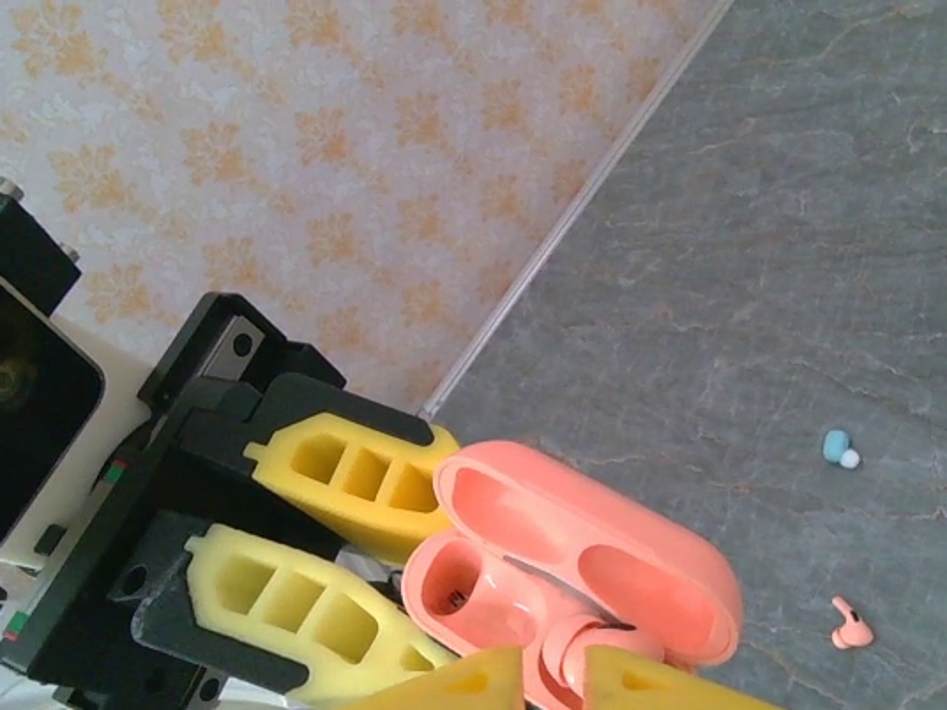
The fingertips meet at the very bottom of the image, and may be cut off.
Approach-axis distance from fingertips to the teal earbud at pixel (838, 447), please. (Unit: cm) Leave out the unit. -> 32.3
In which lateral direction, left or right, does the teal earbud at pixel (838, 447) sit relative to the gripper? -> right
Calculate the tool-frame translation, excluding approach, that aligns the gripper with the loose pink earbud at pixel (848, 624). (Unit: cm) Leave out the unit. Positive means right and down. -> 17.3, 21.2
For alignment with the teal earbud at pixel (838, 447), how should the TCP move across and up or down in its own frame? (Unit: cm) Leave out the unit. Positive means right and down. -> 18.4, 13.9
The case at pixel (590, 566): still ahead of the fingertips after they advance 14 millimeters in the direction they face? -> yep
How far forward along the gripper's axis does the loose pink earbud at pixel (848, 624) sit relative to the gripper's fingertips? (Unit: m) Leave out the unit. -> 0.240
